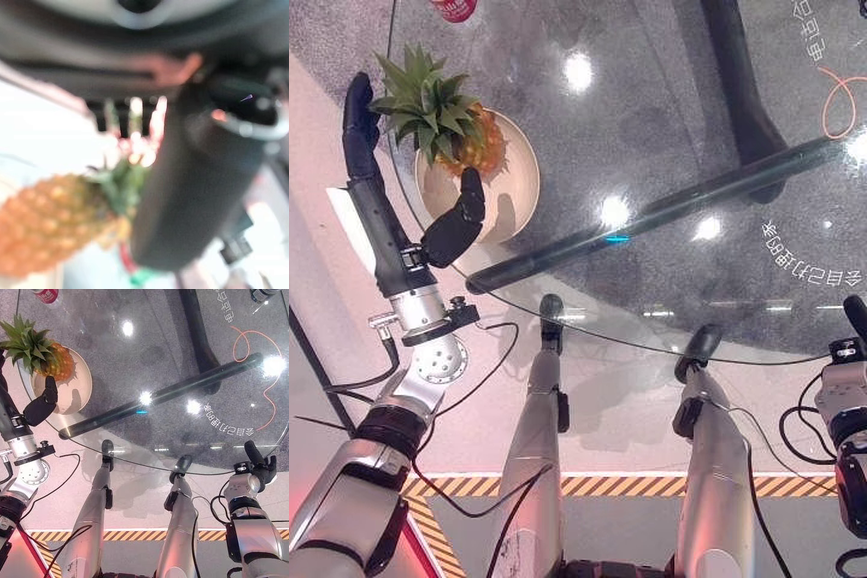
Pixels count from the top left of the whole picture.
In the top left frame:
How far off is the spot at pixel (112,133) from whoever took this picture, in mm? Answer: 145 mm
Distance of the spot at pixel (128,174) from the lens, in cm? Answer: 14.7 cm
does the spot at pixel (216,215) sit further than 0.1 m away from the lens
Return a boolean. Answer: False
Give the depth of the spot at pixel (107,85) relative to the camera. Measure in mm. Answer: 62 mm
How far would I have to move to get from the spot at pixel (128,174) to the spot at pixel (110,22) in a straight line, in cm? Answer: 11.7 cm
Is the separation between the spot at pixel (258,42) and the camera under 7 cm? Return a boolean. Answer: True
